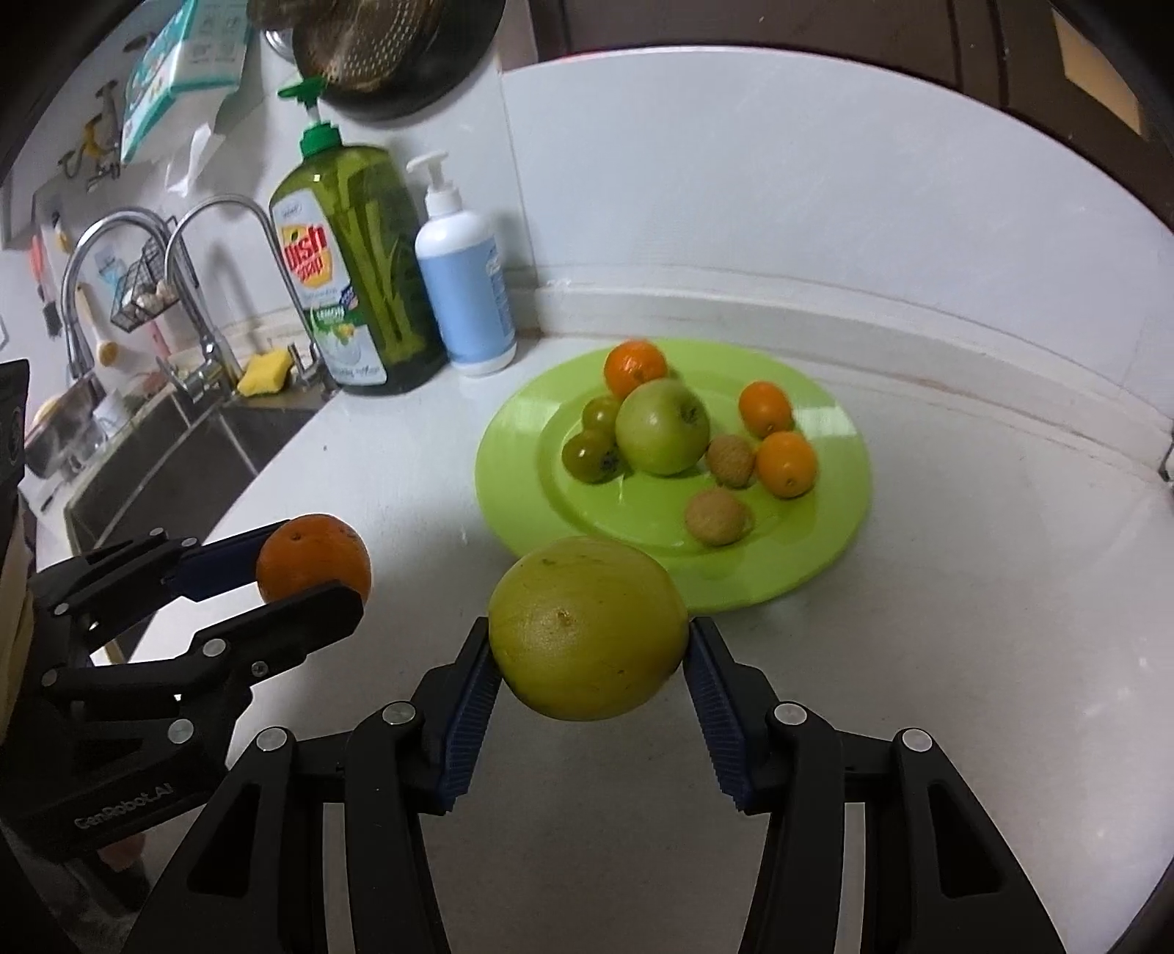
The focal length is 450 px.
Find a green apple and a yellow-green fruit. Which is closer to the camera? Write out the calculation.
Green apple: at (662, 422), depth ≈ 21.8 cm
Yellow-green fruit: at (588, 621), depth ≈ 9.5 cm
Comparison: 9.5 < 21.8
Answer: yellow-green fruit
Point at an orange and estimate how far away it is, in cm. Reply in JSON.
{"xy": [315, 548], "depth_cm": 12.0}
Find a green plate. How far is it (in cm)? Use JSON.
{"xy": [532, 501], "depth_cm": 23.4}
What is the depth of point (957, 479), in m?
0.223
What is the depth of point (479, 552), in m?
0.232
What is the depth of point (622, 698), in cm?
9.8
